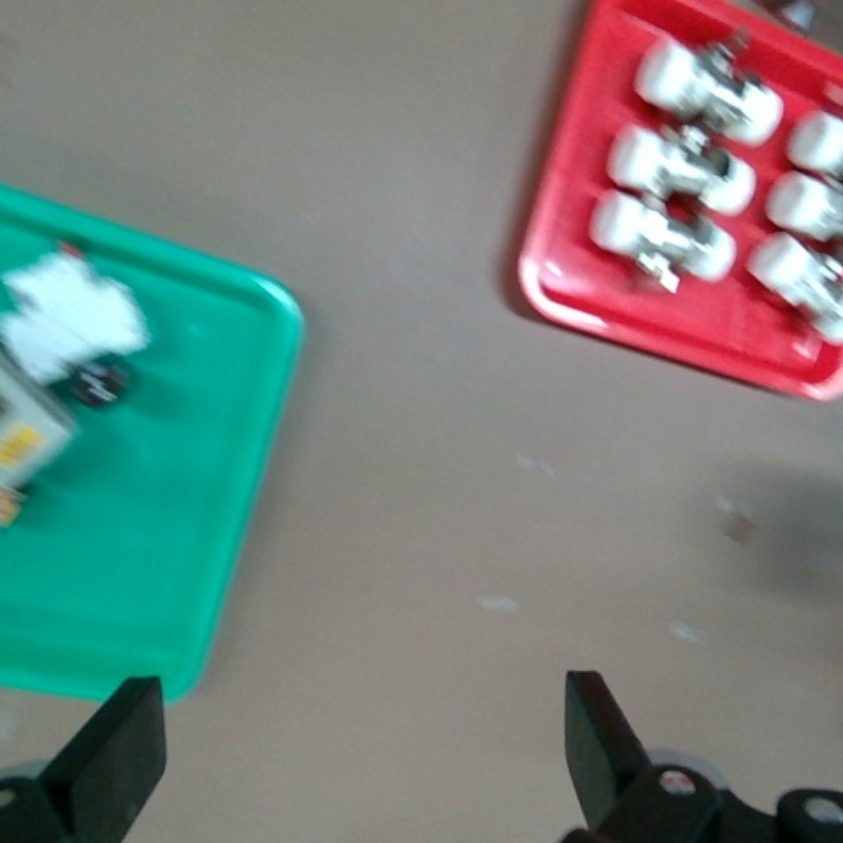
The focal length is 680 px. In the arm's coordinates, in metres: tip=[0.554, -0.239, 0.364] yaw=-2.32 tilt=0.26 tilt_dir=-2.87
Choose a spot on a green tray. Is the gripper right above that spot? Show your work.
Green tray: pixel (102, 587)
Where the gripper would land: (288, 408)
Offset right in the image ≈ -0.145 m
Offset up in the image ≈ -0.125 m
Image right, in the arm's axes = (cos(yaw), sin(yaw)) = (cos(-2.32), sin(-2.32)) = (-0.681, -0.732)
Image up, in the arm's axes = (-sin(yaw), cos(yaw)) = (0.732, -0.681)
Move = offset right * image right + offset up * image up = -0.145 * (-0.681, -0.732) + (-0.125) * (0.732, -0.681) = (0.007, 0.191) m
Target = tip + move = (0.554, -0.239) + (0.007, 0.191) = (0.561, -0.048) m
Distance to move = sqrt(0.007^2 + 0.191^2) = 0.191 m
Lined up (within 0.02 m)? 0.191 >= 0.02, so no
